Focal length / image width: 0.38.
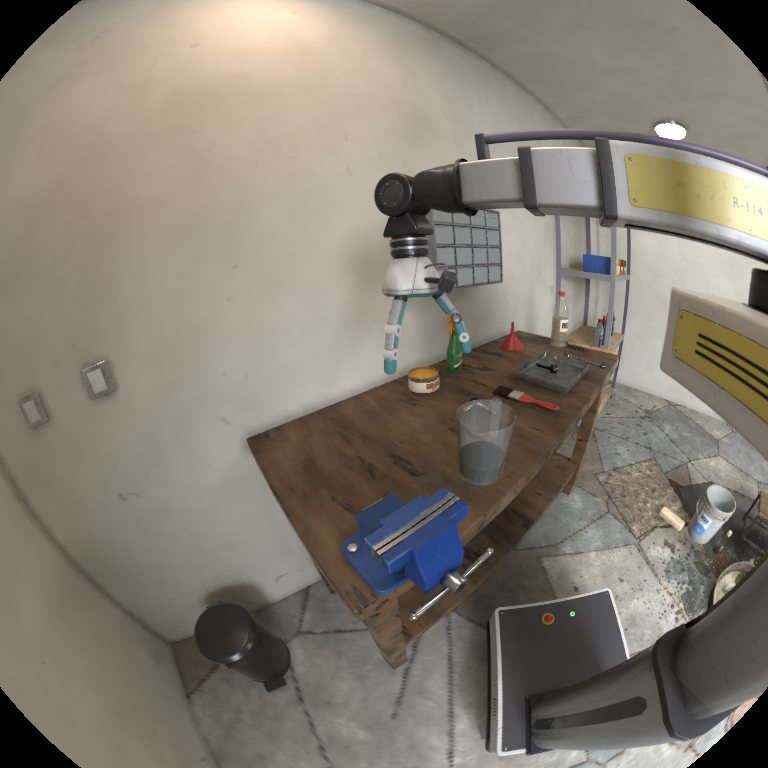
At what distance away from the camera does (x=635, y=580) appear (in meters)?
0.827

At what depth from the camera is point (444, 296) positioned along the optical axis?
437 mm

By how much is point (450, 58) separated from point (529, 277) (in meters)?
1.316

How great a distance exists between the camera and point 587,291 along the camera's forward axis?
228.7cm

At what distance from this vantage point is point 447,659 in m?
0.779

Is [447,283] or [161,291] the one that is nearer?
[447,283]

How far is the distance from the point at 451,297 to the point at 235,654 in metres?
1.539

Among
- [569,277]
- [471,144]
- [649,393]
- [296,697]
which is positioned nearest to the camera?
[296,697]

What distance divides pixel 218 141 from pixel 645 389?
12.655 feet

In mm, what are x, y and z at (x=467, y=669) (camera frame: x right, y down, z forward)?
(321, 1099, 721)

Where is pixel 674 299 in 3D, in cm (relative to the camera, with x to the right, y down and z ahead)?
(28.9, -8.4, 18.3)

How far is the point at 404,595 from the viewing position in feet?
2.913

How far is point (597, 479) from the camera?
1.515m

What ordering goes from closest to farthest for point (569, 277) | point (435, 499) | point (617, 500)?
point (435, 499)
point (617, 500)
point (569, 277)

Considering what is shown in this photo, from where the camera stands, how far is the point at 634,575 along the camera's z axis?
0.853 m

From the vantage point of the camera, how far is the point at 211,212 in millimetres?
568

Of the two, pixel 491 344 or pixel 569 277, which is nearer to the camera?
pixel 491 344

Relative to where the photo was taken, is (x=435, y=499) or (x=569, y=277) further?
(x=569, y=277)

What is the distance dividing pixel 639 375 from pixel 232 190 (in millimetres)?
3687

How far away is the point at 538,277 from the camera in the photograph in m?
1.599

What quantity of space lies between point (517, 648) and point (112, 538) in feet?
4.468

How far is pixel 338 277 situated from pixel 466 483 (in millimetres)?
671

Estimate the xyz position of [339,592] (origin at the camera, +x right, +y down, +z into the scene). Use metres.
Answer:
(-0.069, 0.325, 0.377)
